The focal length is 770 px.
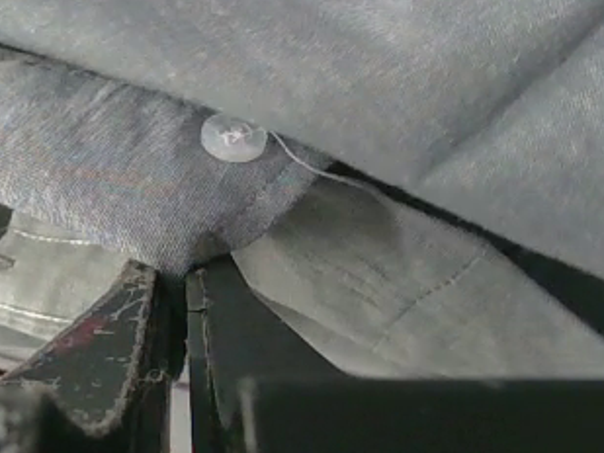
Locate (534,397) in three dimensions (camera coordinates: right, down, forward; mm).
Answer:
(10, 8, 37)

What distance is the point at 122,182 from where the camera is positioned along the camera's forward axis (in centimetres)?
12.7

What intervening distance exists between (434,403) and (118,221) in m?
0.096

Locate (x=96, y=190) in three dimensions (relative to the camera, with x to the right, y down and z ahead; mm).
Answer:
(-35, -6, 126)

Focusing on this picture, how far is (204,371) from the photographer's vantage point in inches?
3.29

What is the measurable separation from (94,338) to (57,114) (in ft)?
0.191

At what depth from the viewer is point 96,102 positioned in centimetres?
13.6

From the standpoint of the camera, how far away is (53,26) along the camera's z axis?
13.8 cm

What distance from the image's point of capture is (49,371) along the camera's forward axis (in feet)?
0.262

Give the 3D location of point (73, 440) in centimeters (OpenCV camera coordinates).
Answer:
(-1.0, 1.0, 3.5)

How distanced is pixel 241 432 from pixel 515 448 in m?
0.012

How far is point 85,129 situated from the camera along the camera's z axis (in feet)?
0.434

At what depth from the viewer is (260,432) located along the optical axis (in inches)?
1.38

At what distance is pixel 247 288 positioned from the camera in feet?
0.368

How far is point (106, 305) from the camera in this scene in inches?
4.01
